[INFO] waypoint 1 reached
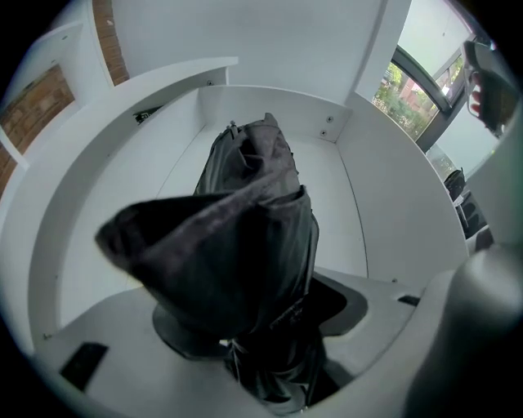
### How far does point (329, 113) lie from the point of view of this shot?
Approx. 0.476 m.

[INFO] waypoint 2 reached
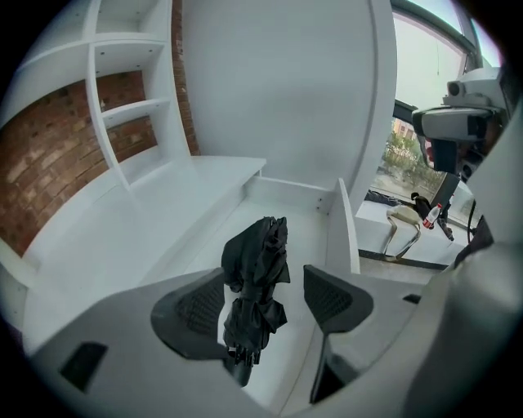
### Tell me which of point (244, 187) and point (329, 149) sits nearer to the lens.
Point (244, 187).

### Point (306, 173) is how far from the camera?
Approx. 0.718 m.

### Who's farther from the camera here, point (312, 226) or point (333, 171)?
Point (333, 171).

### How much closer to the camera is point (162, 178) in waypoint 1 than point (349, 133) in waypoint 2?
0.106 m.

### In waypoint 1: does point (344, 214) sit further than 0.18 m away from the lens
Yep.

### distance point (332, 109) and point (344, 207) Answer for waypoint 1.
Approx. 0.477 m.

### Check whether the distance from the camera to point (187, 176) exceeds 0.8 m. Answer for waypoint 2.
Nope.

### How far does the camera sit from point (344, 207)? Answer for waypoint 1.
Approx. 0.398 m.

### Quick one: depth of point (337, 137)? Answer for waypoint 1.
Approx. 0.562 m.

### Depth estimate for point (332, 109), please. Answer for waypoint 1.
Approx. 0.457 m.

